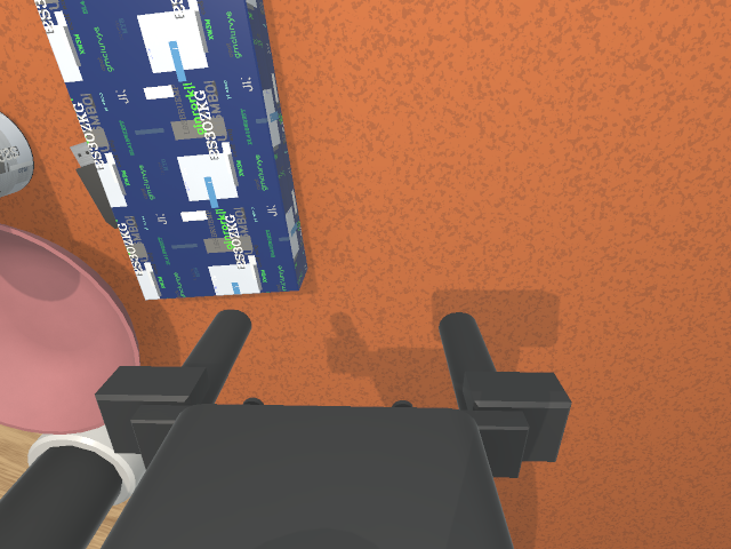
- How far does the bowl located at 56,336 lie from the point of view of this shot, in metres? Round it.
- 0.31 m
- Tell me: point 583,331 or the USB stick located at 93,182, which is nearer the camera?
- the USB stick located at 93,182
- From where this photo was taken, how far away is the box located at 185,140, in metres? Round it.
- 0.21 m
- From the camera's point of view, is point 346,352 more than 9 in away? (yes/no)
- yes
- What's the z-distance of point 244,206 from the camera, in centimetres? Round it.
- 23 cm
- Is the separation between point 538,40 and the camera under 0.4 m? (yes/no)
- yes
